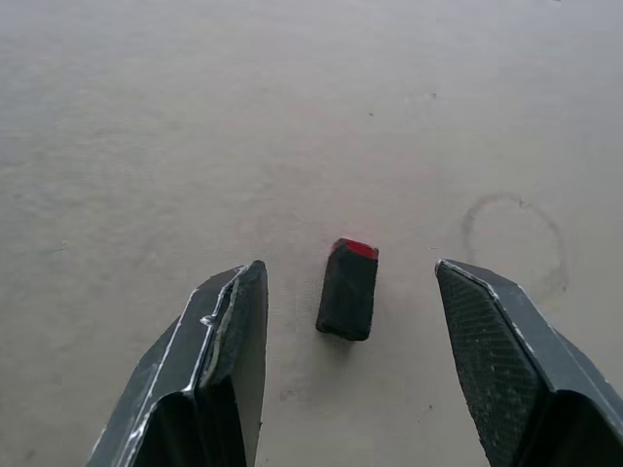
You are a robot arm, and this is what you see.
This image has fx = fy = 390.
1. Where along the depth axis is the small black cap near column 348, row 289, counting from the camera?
Close to 12 centimeters.
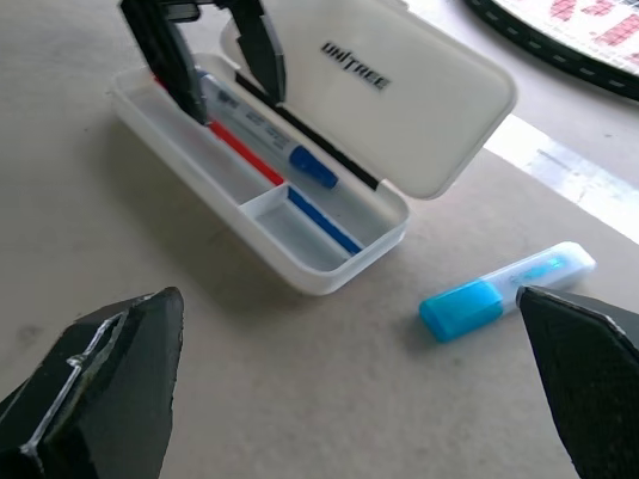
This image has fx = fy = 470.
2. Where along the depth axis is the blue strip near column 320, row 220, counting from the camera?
Close to 27 centimeters.
